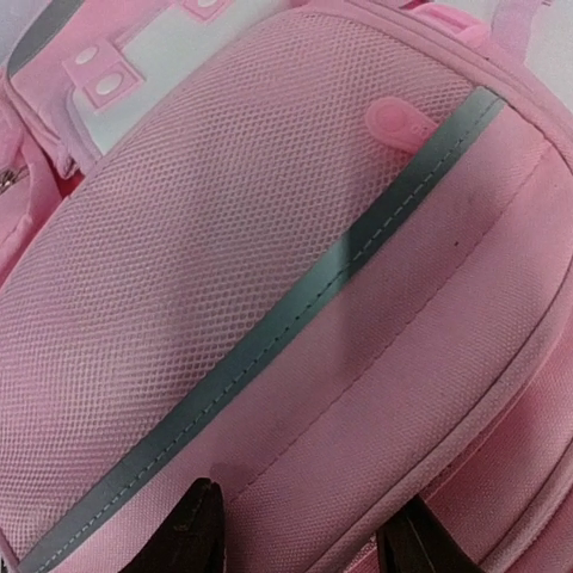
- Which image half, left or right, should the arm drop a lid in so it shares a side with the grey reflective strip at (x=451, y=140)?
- Right
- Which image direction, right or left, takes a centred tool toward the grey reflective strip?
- Right
